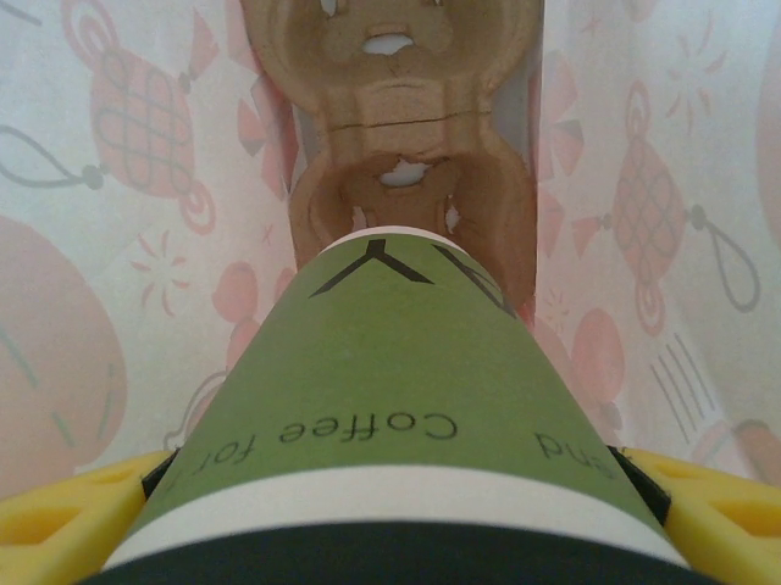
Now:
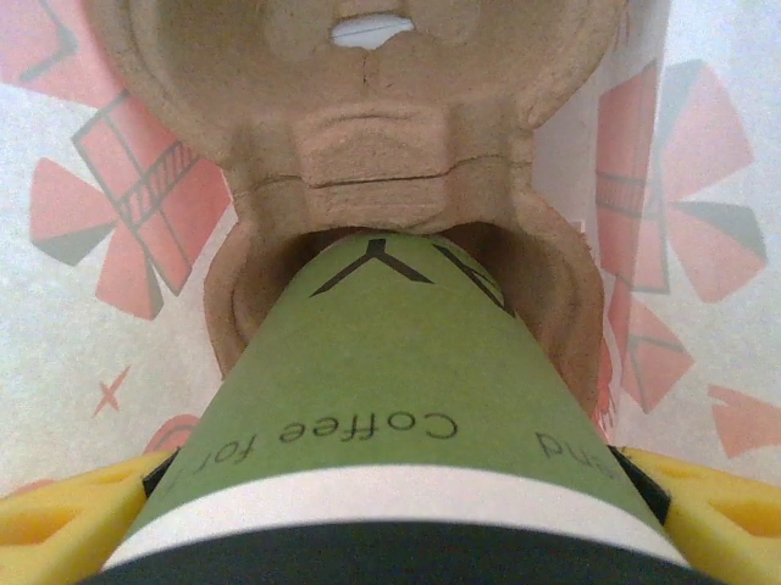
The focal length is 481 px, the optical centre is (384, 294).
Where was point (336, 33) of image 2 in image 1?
[366, 45]
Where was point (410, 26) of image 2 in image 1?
[412, 42]
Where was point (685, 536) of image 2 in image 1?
on the gripper
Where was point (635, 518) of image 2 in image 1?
on the gripper
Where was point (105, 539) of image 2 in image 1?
on the gripper
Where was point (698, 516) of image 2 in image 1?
on the gripper
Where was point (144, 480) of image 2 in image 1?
on the gripper
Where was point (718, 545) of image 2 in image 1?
on the gripper
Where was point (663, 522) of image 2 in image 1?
on the gripper
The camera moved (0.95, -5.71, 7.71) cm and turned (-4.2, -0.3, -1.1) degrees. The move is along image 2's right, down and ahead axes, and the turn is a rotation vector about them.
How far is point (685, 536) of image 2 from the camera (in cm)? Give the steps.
In image 1: it moves with the camera, so can't triangulate
Estimated depth ~ 6.5 cm
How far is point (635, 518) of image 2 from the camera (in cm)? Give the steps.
In image 1: it moves with the camera, so can't triangulate
Estimated depth ~ 5.4 cm
